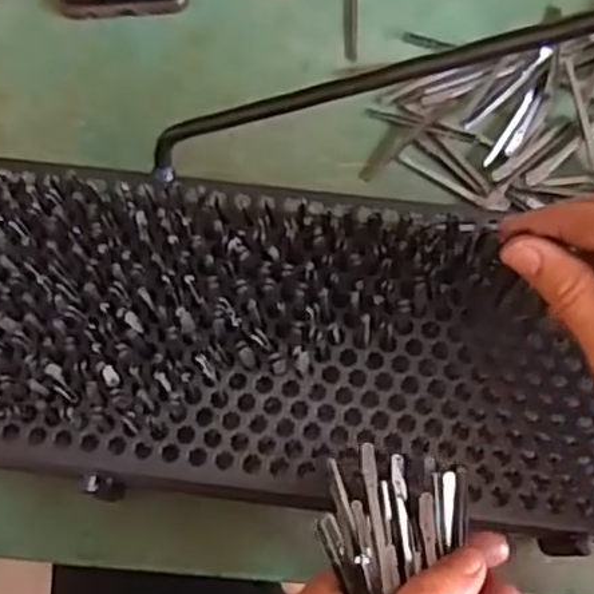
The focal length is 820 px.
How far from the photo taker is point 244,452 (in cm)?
35.0

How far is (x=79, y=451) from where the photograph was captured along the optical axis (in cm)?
35.4

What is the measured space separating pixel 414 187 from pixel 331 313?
123 mm

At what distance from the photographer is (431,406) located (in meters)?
0.36

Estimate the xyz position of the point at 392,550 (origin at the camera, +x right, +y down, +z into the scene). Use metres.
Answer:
(0.038, 0.100, 0.317)

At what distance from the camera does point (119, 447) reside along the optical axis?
1.161 ft

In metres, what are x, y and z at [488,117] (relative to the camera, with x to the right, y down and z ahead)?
(0.109, -0.102, 0.472)

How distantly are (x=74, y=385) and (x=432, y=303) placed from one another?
16.3 centimetres

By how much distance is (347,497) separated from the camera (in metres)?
0.33

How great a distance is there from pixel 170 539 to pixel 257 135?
22.8 cm

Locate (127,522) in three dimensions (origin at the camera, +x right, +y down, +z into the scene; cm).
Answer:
(-8.4, 11.3, 40.6)

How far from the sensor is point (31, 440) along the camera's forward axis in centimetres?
35.5

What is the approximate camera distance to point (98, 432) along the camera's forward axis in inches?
13.95

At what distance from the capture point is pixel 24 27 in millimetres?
505

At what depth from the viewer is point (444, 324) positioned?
370 millimetres

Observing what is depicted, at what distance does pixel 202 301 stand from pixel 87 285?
2.01 inches

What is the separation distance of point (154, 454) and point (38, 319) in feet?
0.26
